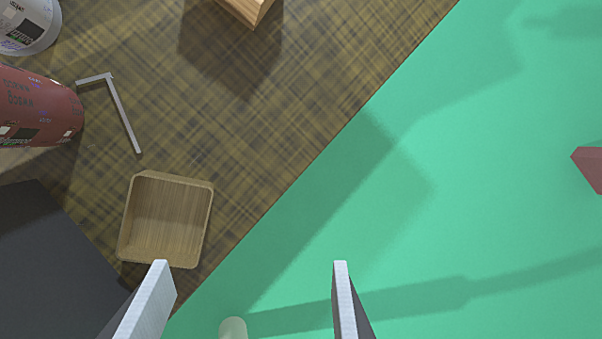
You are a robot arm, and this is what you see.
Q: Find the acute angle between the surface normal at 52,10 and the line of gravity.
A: 89°
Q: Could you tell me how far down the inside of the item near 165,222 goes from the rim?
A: 3 cm
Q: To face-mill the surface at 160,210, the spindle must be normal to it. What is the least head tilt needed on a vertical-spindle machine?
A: 0°
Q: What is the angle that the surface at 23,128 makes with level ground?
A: 90°
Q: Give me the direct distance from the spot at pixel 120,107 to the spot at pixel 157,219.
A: 10 cm
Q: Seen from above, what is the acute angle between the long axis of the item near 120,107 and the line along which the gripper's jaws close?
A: 71°
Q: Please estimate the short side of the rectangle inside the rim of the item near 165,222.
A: 6 cm
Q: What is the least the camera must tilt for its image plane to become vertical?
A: 75°
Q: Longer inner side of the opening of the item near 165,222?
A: 7 cm
